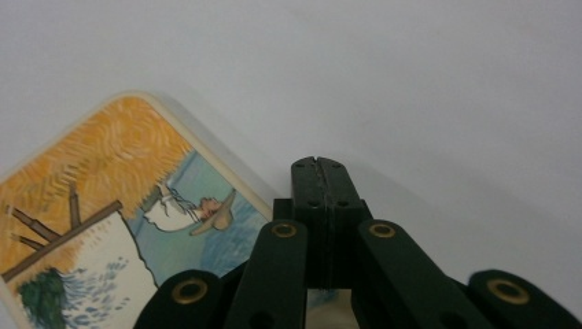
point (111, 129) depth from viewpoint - 4.3 inches
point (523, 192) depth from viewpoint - 4.5 inches
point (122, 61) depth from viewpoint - 5.5 inches
